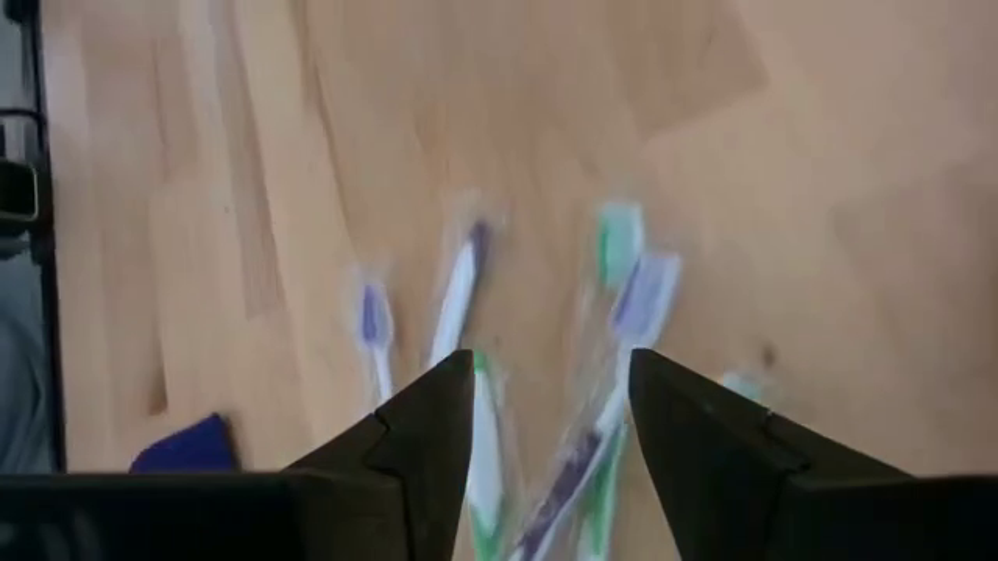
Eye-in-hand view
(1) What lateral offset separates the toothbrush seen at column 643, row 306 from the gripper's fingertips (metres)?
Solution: Around 0.042 metres to the right.
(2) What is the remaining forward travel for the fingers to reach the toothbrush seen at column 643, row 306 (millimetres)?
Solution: Estimated 75 millimetres.
